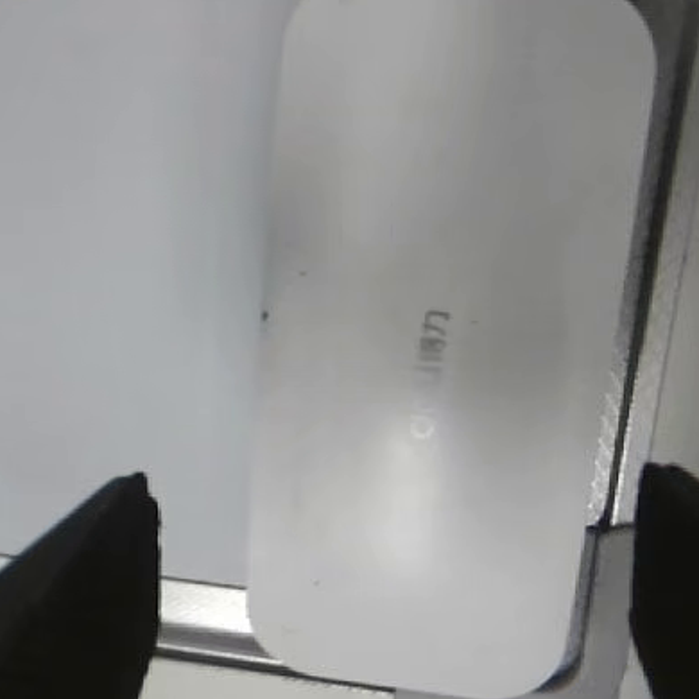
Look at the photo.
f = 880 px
Q: Given the gripper's current pointing direction, how far ahead of the fingertips is the grey corner cap at [595, 683]?
A: About 4 cm, forward only.
Q: Is the eraser at [452, 325] higher or lower than the gripper's aim point in the wrist camera, and by what distance?
A: Move 1 cm up.
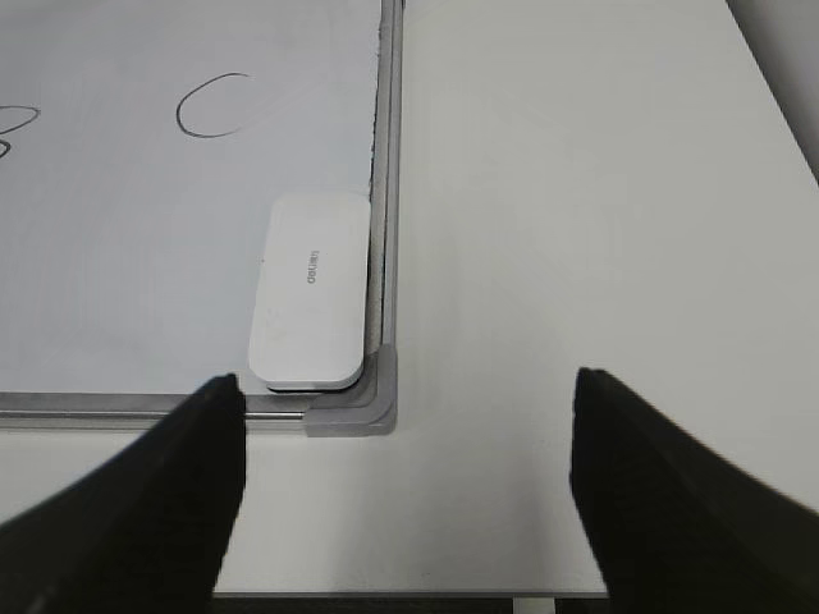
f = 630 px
Q: Given the gripper's current pointing direction, how far ahead of the fingertips is the grey corner cap at [373, 398]?
A: About 17 cm, forward only.
